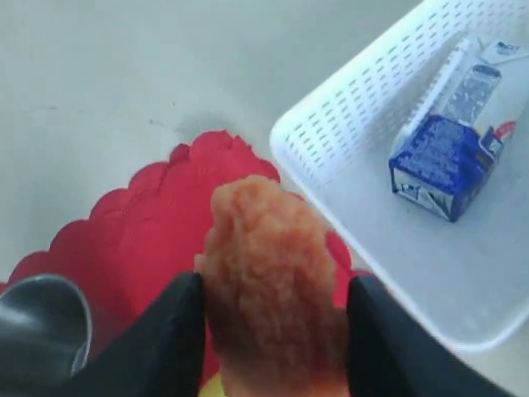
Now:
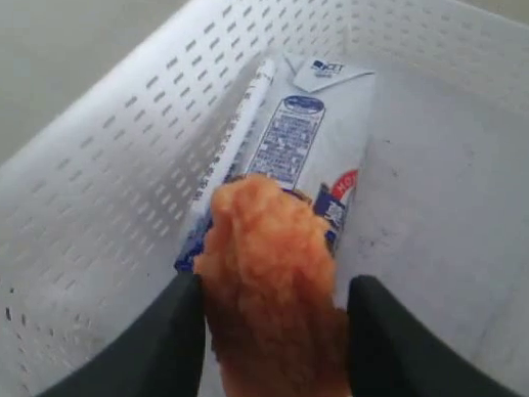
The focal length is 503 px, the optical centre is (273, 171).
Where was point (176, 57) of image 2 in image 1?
[408, 35]
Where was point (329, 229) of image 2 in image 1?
[490, 156]
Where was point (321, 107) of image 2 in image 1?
[498, 75]
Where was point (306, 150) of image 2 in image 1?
[483, 103]
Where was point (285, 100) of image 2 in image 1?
[473, 68]
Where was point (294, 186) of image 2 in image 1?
[471, 125]
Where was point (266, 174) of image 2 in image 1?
[453, 115]
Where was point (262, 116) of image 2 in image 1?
[455, 77]
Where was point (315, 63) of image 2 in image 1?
[499, 44]
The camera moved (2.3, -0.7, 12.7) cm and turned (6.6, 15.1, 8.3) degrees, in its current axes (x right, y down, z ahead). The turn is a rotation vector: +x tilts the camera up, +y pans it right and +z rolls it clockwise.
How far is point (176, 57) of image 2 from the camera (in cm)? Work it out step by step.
In image 1: (408, 35)
Lens distortion: small
Without the rotation = (408, 35) rotated by (-6.6, -15.1, -8.3) degrees = (255, 91)
Shift in x = 255 - 176 = 79 px
Pixels from centre = 255 - 273 = -18 px
Depth = (focal length · move right - pixels from centre · move ahead) / shift = (503 · 2.3 - (-18) · 12.7) / 79 = (1156.9 - (-228.6)) / 79 = 1385.5 / 79 = 17.5 cm
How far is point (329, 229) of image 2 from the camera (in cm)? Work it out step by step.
In image 1: (490, 156)
Lens distortion: small
Without the rotation = (490, 156) rotated by (-6.6, -15.1, -8.3) degrees = (346, 193)
Shift in y = 193 - 229 = -36 px
Pixels from centre = 193 - 171 = 22 px
Depth = (focal length · move down - pixels from centre · move ahead) / shift = (503 · (-0.7) - 22 · 12.7) / (-36) = (-352.1 - 279.4) / (-36) = -631.5 / (-36) = 17.5 cm
